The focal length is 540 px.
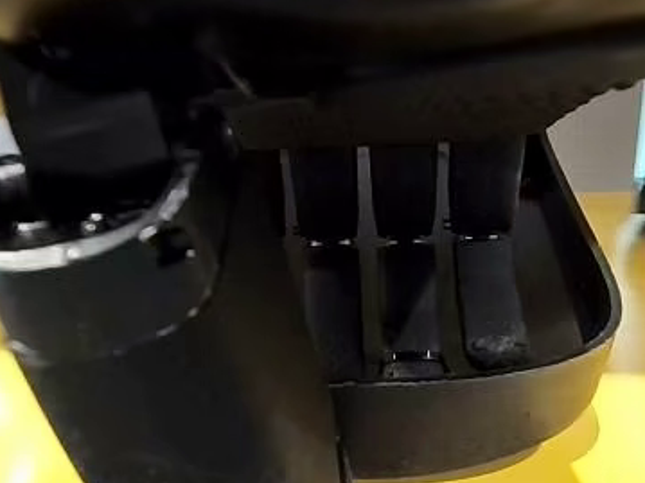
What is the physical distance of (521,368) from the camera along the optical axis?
0.110m

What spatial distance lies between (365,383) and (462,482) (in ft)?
0.150

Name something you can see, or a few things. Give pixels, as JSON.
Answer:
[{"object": "tray", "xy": [523, 406]}]

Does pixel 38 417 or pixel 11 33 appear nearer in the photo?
pixel 11 33

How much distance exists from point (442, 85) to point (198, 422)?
48 millimetres

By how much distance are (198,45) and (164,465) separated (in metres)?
0.045

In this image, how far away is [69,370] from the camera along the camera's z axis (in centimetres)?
5.3

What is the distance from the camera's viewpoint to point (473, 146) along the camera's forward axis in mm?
125

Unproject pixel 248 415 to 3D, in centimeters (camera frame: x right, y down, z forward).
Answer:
(-0.8, 2.0, 6.0)

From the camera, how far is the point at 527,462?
14.2 cm

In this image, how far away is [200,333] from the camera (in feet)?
0.182

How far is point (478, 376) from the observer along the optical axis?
0.108 metres

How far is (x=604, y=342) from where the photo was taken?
0.120m

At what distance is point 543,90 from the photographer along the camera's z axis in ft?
0.224

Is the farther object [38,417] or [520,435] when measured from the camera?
[38,417]

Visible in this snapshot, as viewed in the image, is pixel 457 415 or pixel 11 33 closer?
pixel 11 33

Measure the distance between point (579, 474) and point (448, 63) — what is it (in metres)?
0.124

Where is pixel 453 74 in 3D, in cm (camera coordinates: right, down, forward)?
(1.5, -1.9, 6.5)
